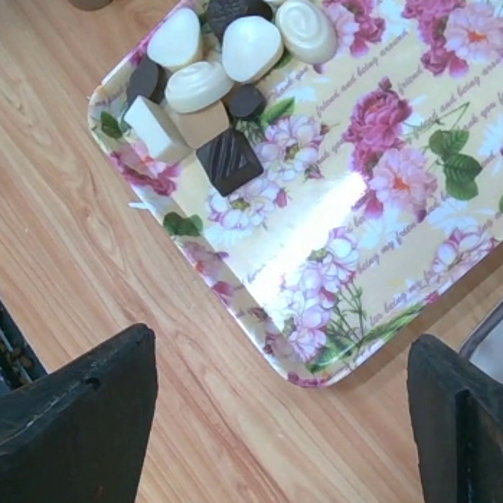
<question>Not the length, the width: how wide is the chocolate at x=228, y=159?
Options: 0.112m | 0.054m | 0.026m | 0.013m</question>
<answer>0.026m</answer>
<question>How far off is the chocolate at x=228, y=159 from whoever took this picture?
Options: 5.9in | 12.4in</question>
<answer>12.4in</answer>
